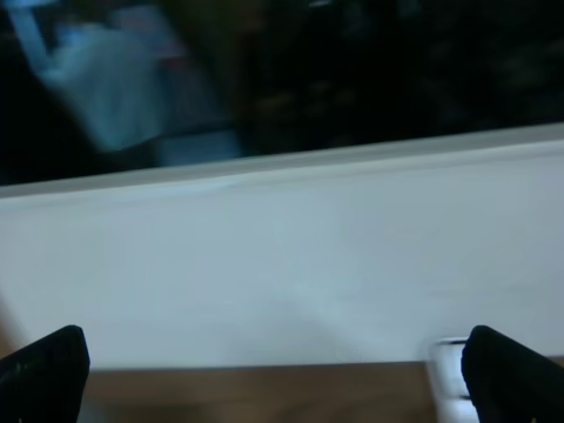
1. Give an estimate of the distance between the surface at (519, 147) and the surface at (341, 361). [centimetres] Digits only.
43.5
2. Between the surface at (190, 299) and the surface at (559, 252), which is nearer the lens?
surface at (559, 252)
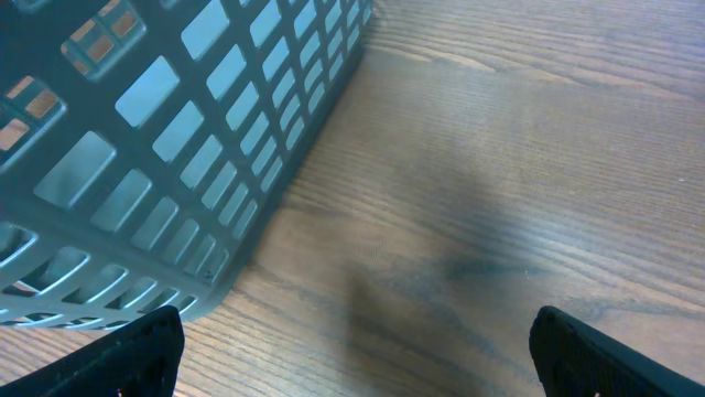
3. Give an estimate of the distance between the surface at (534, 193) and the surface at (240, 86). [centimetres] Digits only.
21.8
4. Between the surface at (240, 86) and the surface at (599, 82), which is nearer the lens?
surface at (240, 86)
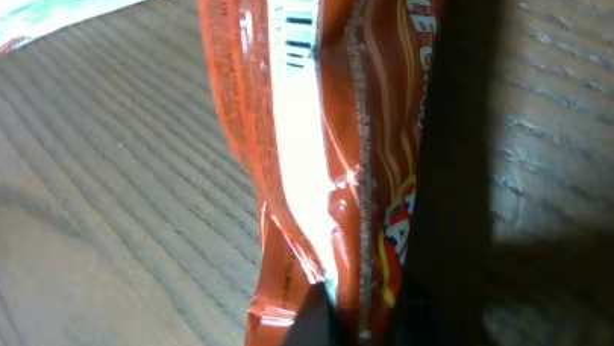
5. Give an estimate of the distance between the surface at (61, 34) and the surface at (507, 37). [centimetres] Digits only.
14.8
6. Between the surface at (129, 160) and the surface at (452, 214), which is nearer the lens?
surface at (452, 214)
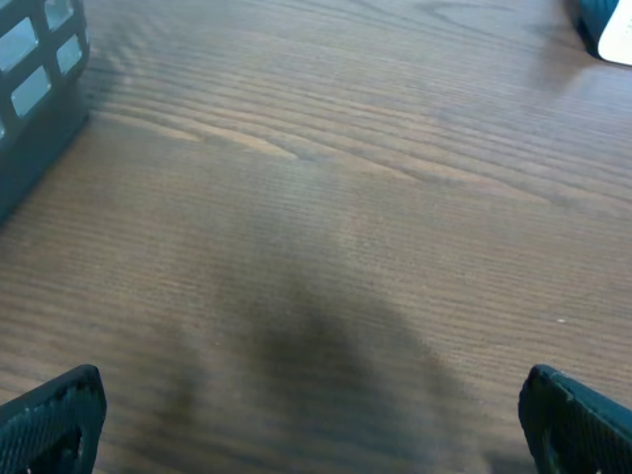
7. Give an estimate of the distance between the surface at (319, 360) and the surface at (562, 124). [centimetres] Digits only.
26.5
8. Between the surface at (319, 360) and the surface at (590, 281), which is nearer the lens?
surface at (319, 360)
